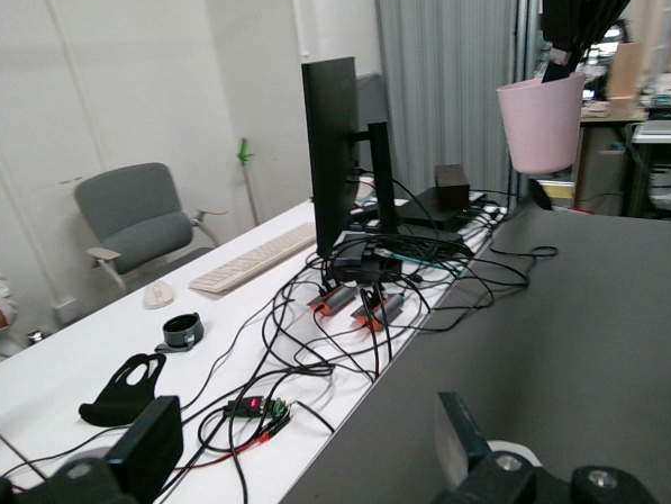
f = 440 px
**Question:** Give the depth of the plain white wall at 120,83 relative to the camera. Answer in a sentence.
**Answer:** The plain white wall at 120,83 sits about 204.9 cm away.

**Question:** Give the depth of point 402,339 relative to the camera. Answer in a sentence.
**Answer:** Point 402,339 sits about 76.6 cm away.

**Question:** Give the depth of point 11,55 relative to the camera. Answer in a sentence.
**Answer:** Point 11,55 sits about 169.5 cm away.

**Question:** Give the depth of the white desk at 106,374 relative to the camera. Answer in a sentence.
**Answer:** The white desk at 106,374 sits about 78.5 cm away.

